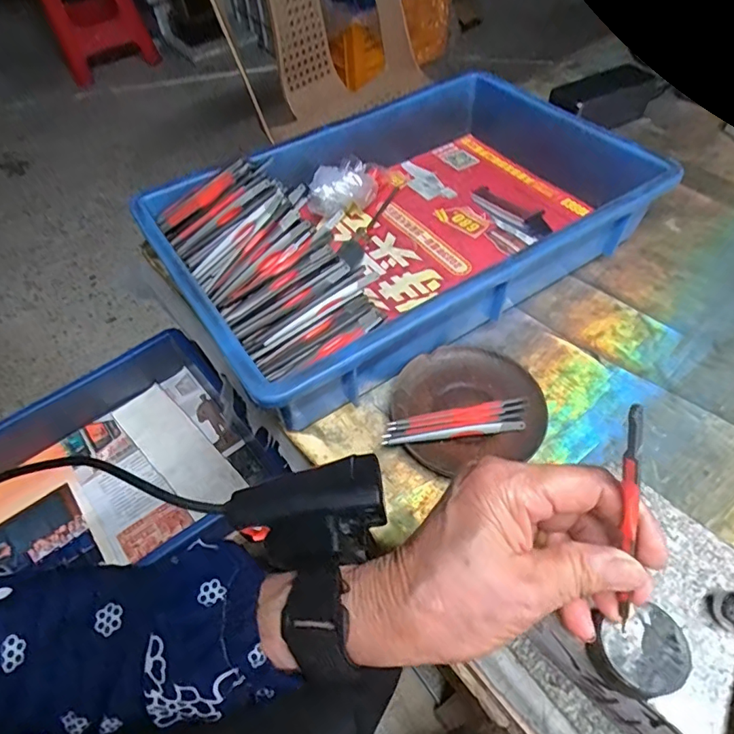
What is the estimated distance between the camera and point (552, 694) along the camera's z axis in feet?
0.892

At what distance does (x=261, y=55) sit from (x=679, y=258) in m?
1.925

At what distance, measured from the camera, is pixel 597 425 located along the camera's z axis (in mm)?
370

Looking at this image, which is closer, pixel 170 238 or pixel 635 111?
pixel 170 238

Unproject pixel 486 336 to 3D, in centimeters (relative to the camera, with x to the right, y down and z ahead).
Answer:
(10.5, -2.7, 43.9)

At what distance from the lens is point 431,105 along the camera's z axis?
1.877ft

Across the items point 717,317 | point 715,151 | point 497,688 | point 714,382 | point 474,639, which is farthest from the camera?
point 715,151

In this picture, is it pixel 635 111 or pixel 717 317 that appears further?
pixel 635 111

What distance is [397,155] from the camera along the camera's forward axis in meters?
0.596

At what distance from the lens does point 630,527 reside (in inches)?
7.83

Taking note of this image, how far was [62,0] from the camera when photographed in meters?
1.380

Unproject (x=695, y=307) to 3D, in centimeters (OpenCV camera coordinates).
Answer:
(29.3, -5.3, 44.5)

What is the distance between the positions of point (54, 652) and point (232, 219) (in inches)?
12.61

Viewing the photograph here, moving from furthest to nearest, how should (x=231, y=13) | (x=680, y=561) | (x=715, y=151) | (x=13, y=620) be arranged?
(x=231, y=13), (x=715, y=151), (x=680, y=561), (x=13, y=620)

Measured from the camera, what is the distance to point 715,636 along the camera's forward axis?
23.8 centimetres

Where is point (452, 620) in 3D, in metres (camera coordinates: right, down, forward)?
(0.032, 0.094, 0.186)

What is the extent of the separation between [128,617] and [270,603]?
0.065m

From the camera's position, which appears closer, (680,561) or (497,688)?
(680,561)

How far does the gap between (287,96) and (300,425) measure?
0.795 meters

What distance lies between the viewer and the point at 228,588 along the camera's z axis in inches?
8.47

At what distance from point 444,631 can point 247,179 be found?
0.372 m

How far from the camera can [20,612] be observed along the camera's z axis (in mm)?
216

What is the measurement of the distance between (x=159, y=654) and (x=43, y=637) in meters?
0.052
